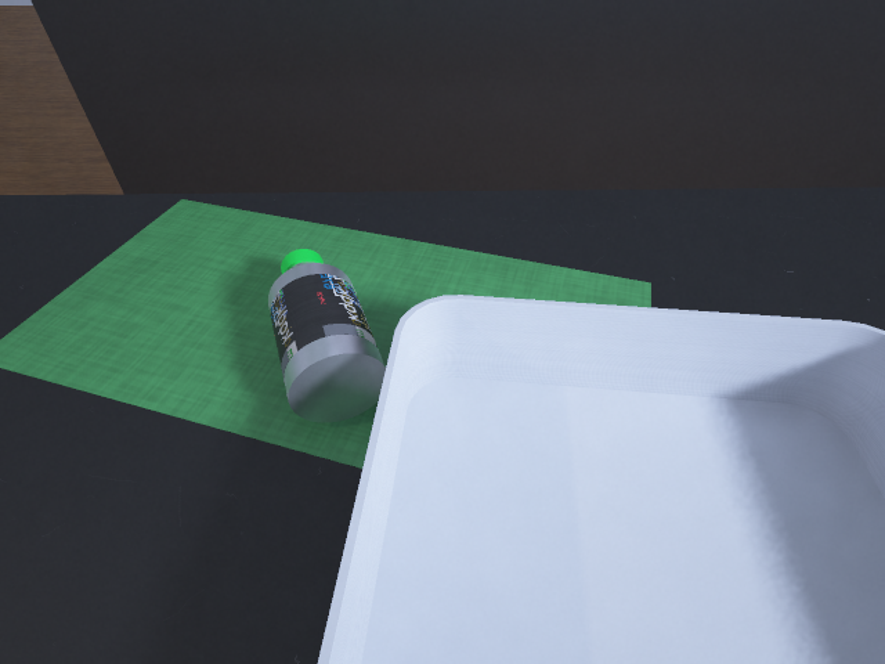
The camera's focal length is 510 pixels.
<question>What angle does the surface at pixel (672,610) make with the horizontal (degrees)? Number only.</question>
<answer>0</answer>
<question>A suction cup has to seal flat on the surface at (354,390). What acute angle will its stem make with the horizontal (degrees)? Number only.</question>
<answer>0</answer>
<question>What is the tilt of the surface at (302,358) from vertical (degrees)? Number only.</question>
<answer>56</answer>
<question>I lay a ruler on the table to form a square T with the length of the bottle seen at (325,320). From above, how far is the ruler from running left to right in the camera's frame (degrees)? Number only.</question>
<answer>21</answer>
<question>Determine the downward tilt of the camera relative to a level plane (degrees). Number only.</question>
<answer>45</answer>
